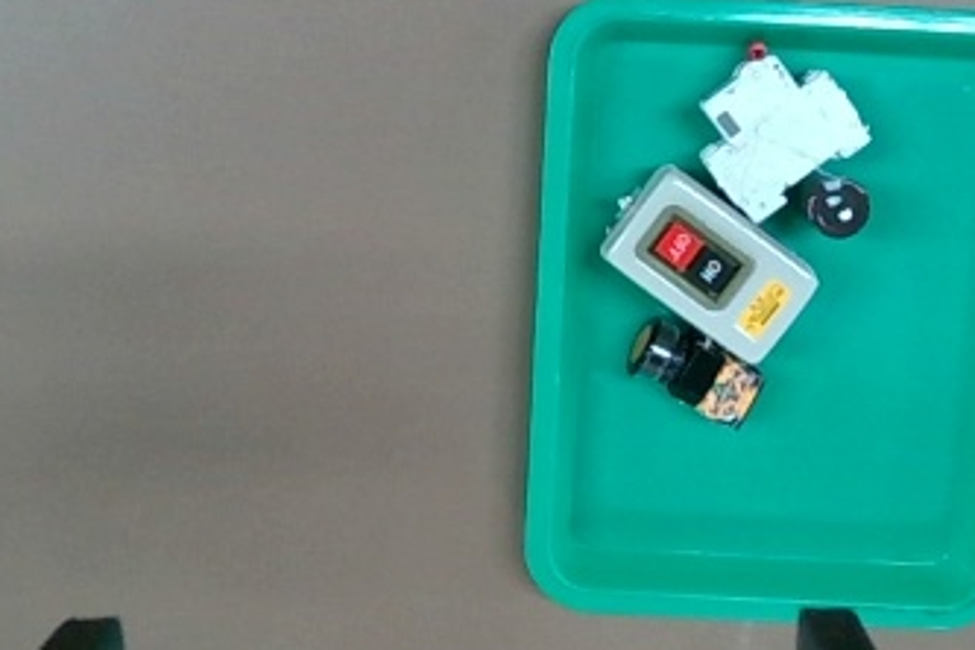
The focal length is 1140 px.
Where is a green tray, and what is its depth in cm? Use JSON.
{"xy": [865, 493], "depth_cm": 63.2}
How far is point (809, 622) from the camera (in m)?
0.143
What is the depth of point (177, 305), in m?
0.628
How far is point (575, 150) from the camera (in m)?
0.591
